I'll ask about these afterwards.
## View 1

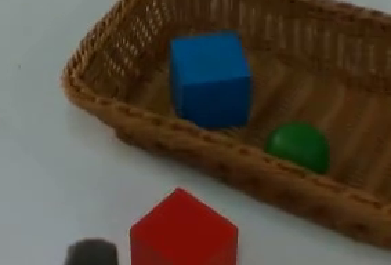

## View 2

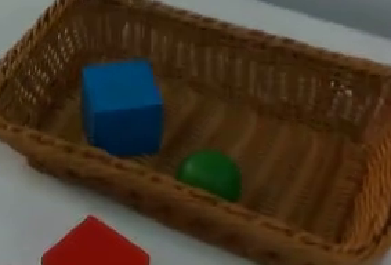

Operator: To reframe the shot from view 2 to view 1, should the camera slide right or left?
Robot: left
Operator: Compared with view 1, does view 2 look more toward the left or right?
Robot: right
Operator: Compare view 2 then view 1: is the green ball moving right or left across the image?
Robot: right
